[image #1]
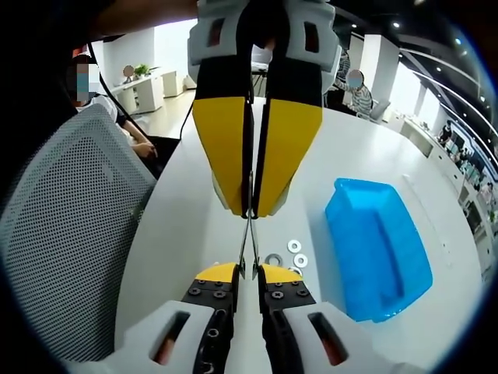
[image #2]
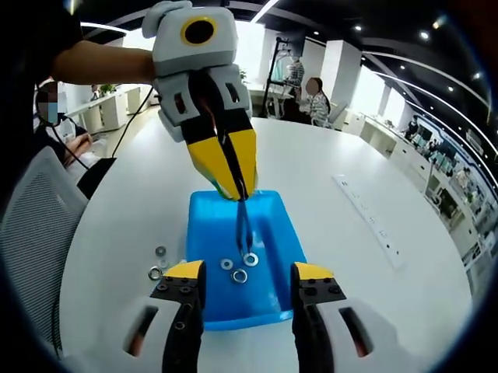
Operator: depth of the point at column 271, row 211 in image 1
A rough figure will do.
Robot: Its depth is about 6 cm.
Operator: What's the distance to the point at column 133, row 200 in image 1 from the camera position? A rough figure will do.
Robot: 19 cm or so.
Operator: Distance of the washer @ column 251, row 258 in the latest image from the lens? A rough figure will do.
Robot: Depth: 20 cm.
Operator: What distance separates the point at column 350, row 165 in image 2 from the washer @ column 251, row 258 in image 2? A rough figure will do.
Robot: Somewhere around 46 cm.
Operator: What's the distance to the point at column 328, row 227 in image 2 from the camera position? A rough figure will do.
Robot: It's 26 cm away.
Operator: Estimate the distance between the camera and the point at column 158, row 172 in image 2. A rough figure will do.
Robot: Approximately 31 cm.
